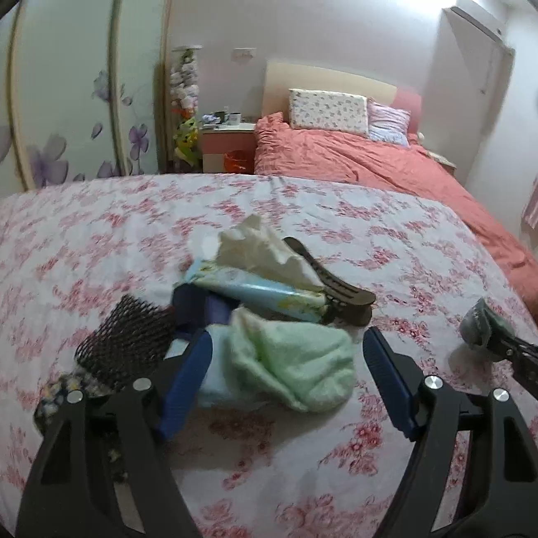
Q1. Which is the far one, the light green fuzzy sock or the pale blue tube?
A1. the pale blue tube

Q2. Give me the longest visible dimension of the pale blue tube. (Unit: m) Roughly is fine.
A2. approx. 0.11 meters

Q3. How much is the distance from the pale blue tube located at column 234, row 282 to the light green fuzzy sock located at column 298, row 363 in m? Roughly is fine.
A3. approx. 0.07 meters

